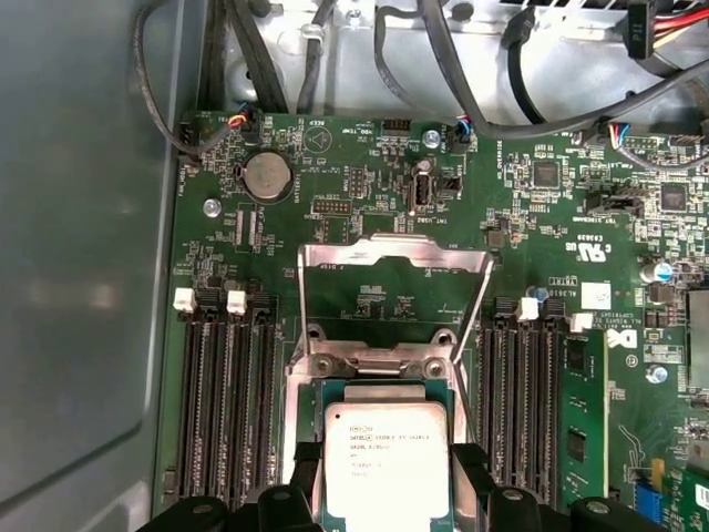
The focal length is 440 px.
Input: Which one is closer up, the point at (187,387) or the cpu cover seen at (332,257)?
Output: cpu cover seen at (332,257)
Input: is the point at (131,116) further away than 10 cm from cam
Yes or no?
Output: Yes.
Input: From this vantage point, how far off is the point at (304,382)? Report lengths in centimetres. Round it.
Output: 18
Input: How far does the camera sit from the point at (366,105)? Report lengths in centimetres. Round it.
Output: 21
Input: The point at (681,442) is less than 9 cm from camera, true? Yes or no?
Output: No.
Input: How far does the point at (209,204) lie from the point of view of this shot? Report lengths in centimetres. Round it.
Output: 19
